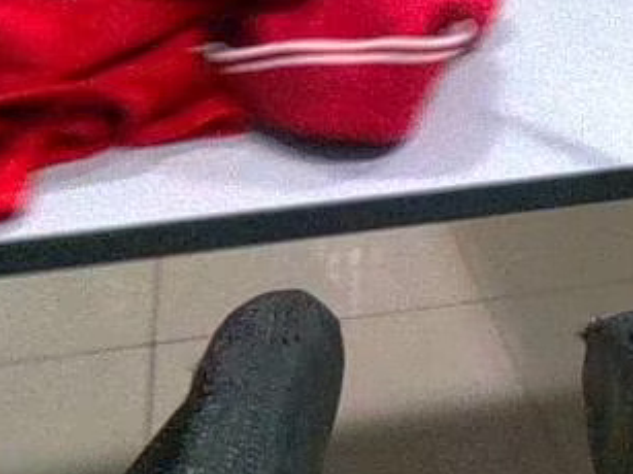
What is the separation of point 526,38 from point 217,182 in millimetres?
218

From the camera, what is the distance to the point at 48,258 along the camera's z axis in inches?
12.40

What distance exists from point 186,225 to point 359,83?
3.40 inches

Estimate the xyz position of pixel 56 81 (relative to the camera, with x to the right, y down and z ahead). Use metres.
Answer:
(-0.102, -0.061, 0.352)

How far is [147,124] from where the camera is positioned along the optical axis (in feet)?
1.206

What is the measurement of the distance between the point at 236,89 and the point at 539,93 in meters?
0.143

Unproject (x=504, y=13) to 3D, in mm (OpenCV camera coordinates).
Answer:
(110, -130, 493)

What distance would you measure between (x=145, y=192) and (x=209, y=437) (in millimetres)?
266

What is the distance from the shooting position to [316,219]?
0.324 m

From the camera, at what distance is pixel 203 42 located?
0.380 meters

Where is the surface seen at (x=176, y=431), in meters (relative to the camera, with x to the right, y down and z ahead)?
(-0.011, 0.016, 0.070)

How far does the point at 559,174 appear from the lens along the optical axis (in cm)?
33.1

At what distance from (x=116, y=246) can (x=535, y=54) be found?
0.245m

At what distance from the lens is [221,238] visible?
321 millimetres

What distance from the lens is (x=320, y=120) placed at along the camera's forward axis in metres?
0.340

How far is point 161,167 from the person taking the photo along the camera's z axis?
0.341 m

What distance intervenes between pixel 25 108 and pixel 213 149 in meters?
0.074

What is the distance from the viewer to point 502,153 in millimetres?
348
